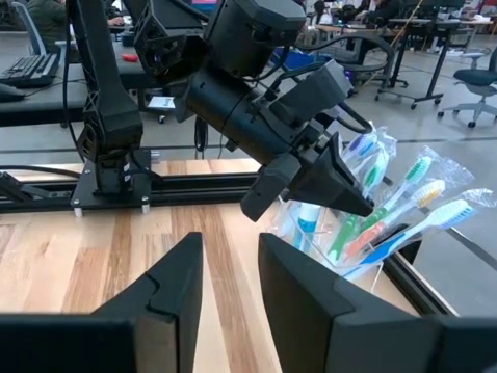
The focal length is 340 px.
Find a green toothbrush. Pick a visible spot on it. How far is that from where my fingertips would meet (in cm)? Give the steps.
Where the fingertips would meet: at (232, 245), depth: about 10.9 cm
Green toothbrush: at (419, 169), depth: about 31.7 cm
Ahead = object depth - fingertip depth = 31.7 - 10.9 = 20.8 cm
Right of the fingertips: about 19.8 cm
Down from the fingertips: about -3.6 cm
Total distance = sqrt(ahead^2 + right^2 + down^2) = sqrt(20.8^2 + 19.8^2 + (-3.6)^2) = 28.9 cm
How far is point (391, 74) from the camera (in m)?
4.674
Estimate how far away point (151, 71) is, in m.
0.342
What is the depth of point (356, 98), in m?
4.666
